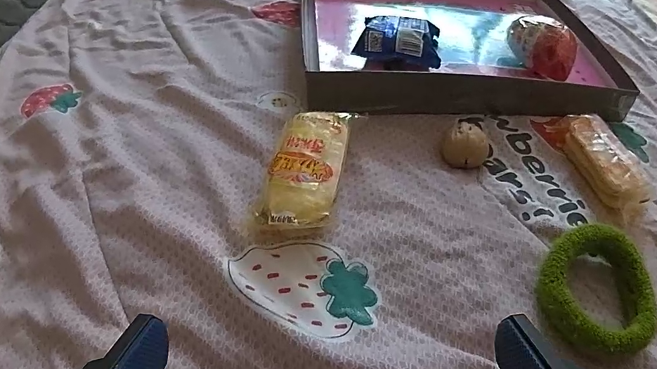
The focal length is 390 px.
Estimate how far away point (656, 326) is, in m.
0.15
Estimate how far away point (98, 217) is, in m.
0.20
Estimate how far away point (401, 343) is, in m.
0.17
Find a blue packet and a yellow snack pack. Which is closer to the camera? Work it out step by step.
Blue packet: pixel (389, 37), depth ≈ 29.3 cm
Yellow snack pack: pixel (304, 172), depth ≈ 20.7 cm
Compare the depths: 20.7 < 29.3
Answer: yellow snack pack
